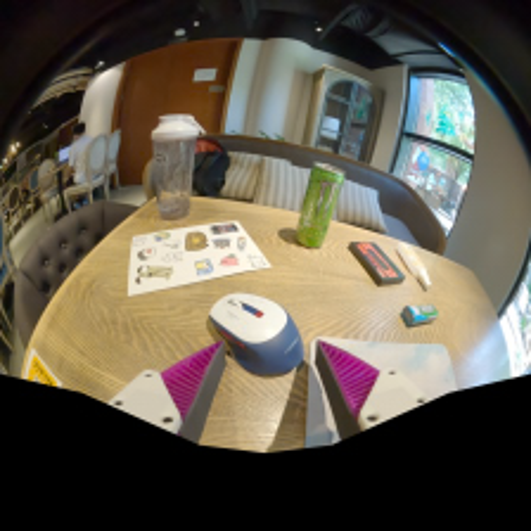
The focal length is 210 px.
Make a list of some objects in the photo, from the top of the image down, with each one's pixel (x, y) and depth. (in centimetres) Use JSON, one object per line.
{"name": "glass door cabinet", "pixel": [344, 107], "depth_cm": 178.9}
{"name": "clear plastic bottle", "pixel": [174, 136], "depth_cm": 28.4}
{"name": "black backpack", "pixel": [212, 160], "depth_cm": 114.9}
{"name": "striped cushion", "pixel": [242, 174], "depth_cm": 116.0}
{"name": "green beverage can", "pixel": [325, 181], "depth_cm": 30.6}
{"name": "striped cushion", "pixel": [280, 183], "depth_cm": 105.9}
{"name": "striped cushion", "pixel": [359, 205], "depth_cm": 107.2}
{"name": "white sticker sheet", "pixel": [183, 257], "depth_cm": 31.0}
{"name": "black and red box", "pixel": [375, 261], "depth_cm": 35.9}
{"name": "white and blue computer mouse", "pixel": [261, 335], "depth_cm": 18.6}

